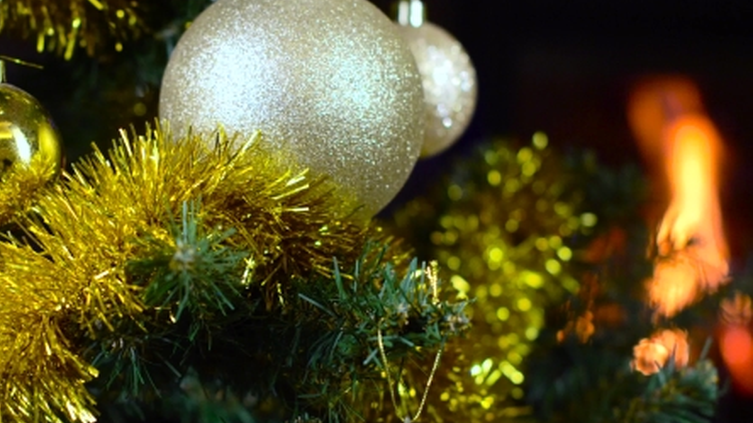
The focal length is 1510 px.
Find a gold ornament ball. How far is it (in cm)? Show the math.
Pixel: (302, 84)
Edges: (184, 36), (421, 131)
Span in pixels = √((421 - 184)² + (131 - 36)²) = 255 px
Real span ≈ 9.3 cm
Depth = focal length × real span / span in pixels = 1510 × 9.3 / 255 = 55.1 cm
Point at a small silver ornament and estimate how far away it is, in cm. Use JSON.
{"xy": [440, 77], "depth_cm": 68.2}
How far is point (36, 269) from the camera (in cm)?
50.0
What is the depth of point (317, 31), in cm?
54.5
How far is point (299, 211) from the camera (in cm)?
51.1
